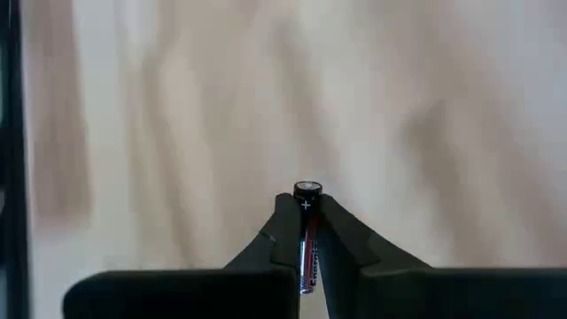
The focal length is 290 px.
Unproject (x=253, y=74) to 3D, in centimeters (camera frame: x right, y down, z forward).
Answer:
(-2.0, -6.1, 20.5)

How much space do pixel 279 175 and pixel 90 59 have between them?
0.177m

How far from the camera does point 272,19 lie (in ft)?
0.695

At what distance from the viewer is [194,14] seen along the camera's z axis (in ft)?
0.725

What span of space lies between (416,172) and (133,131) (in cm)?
19.7

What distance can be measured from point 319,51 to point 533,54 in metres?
0.138

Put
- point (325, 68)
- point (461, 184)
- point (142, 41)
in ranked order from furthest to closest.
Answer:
point (142, 41), point (325, 68), point (461, 184)

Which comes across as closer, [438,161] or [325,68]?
[438,161]

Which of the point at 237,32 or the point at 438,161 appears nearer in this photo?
the point at 438,161

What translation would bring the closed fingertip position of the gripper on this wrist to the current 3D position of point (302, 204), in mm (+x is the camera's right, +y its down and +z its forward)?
(-4, -4, -14)

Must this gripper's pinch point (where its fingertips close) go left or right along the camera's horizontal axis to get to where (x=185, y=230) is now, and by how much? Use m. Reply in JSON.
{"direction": "left", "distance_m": 0.074}

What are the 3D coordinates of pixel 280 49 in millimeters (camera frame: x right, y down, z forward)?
(-1, -80, 206)

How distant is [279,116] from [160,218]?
106 mm

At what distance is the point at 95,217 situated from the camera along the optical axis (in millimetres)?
198

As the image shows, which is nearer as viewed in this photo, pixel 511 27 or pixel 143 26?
pixel 511 27

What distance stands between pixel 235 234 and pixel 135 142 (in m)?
0.099

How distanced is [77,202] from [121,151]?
47 millimetres

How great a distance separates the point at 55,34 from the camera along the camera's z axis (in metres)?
0.233

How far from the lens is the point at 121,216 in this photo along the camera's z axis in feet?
0.642

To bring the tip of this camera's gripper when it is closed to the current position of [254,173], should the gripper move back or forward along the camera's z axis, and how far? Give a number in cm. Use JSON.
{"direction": "forward", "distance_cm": 8.2}

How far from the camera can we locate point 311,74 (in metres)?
0.200

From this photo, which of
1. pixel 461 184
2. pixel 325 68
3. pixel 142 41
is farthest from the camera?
pixel 142 41

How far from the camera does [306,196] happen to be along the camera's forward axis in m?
0.096

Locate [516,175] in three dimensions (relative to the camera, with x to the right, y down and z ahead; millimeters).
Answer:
(143, 9, 172)

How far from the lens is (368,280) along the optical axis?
0.176 feet

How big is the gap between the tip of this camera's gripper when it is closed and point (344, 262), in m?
0.043

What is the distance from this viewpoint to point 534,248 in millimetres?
163
